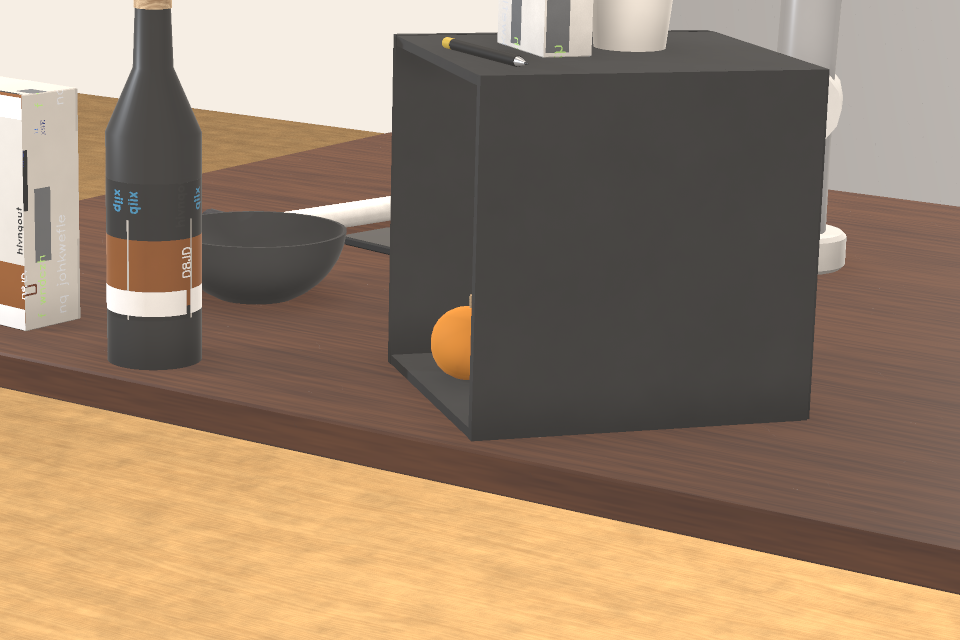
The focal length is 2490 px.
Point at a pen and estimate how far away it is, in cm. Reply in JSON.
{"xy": [483, 52], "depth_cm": 182.8}
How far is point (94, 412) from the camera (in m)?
4.58
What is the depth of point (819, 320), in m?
2.20
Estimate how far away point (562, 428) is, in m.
1.82
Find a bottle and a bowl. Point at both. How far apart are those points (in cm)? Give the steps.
Bottle: at (153, 208), depth ≈ 194.7 cm
Bowl: at (267, 265), depth ≈ 215.6 cm
Gap across the image ≈ 8.2 cm
Depth gap = 215.6 − 194.7 = 20.9 cm
Distance = √(gap across the image² + depth gap²) = √(8.2² + 20.9²) = 22.5 cm
